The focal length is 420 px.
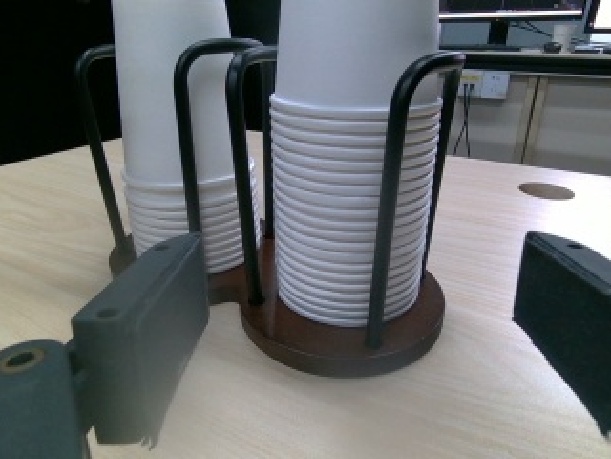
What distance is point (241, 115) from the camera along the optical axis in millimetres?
171

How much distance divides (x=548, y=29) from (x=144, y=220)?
1.98m

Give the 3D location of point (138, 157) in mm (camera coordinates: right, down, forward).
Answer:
(-85, -37, 216)

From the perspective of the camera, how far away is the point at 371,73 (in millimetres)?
148

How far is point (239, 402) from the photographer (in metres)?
0.17

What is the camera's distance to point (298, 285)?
7.61 inches

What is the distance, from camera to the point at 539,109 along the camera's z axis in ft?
4.67

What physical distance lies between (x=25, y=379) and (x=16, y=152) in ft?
3.02

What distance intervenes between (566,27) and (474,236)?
64.50 inches

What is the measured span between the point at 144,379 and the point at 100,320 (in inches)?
0.49

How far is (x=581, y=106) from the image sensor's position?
1364 mm

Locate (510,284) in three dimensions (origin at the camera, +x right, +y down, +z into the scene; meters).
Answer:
(0.123, 0.033, 0.242)

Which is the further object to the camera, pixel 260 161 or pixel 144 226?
pixel 260 161

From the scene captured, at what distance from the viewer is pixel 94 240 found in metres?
0.30

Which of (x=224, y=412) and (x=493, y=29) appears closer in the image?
(x=224, y=412)

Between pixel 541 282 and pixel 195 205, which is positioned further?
pixel 195 205

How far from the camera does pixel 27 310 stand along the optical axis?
9.03 inches

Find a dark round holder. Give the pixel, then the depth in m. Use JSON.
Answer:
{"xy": [342, 345], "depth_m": 0.182}
